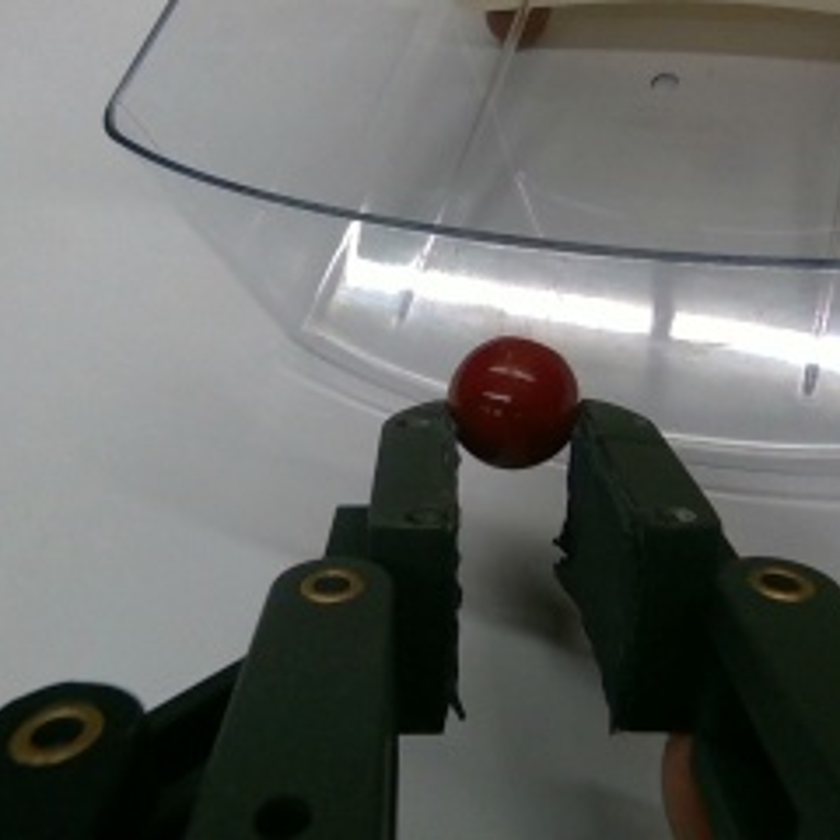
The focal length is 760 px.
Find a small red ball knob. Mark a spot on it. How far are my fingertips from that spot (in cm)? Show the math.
Where the fingertips would meet: pixel (510, 463), depth: about 11.2 cm
Small red ball knob: pixel (512, 400), depth: about 8.4 cm
Ahead = object depth - fingertip depth = 8.4 - 11.2 = -2.8 cm
Right of the fingertips: about -0.2 cm
Down from the fingertips: about -0.9 cm
Total distance = sqrt(ahead^2 + right^2 + down^2) = sqrt((-2.8)^2 + (-0.2)^2 + (-0.9)^2) = 2.9 cm
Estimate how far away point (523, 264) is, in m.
0.156
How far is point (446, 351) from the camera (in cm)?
14.8
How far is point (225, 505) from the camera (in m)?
0.139
